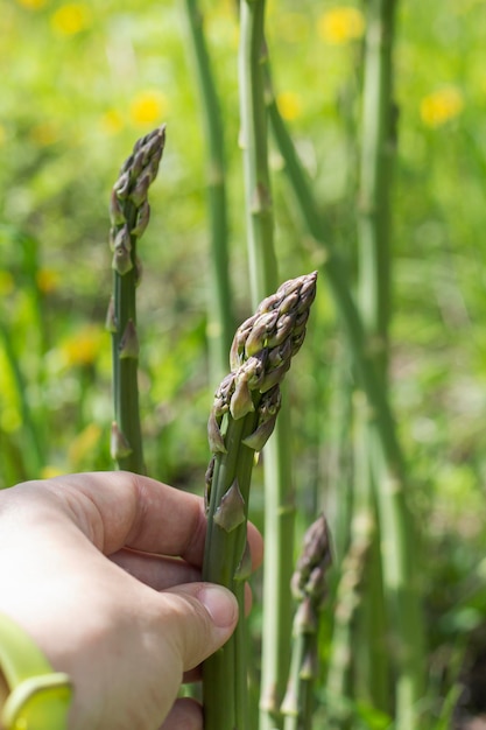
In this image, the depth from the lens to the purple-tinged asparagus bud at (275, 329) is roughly 0.375m.
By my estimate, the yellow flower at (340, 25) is 1.070m from the camera.
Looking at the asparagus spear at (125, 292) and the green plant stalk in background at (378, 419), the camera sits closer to the asparagus spear.
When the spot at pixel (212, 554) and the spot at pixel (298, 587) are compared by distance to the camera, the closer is the spot at pixel (212, 554).
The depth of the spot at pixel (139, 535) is 0.422m.
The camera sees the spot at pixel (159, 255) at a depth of 1.165m.
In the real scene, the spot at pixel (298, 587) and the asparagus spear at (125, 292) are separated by 0.126m, point to point.
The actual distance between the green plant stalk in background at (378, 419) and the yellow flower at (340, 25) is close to 0.604m.
